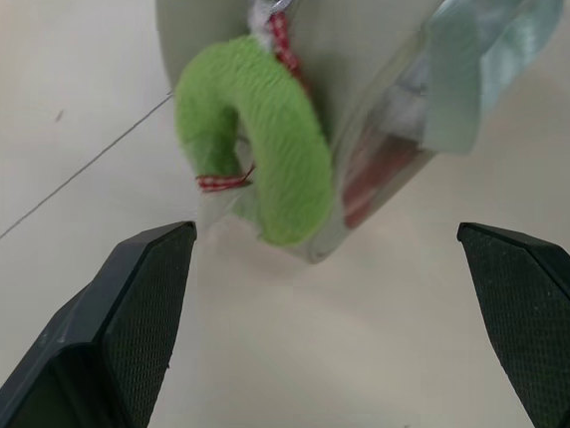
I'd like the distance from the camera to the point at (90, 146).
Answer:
10.3 inches
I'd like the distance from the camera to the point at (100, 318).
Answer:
2.4 inches
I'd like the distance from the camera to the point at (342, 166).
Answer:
5.0 inches
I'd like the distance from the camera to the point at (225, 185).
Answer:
5.4 inches
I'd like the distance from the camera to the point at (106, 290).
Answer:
2.6 inches
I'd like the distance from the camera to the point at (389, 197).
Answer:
8.9 inches
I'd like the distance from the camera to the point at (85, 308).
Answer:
2.5 inches
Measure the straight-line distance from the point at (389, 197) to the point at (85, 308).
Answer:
7.4 inches
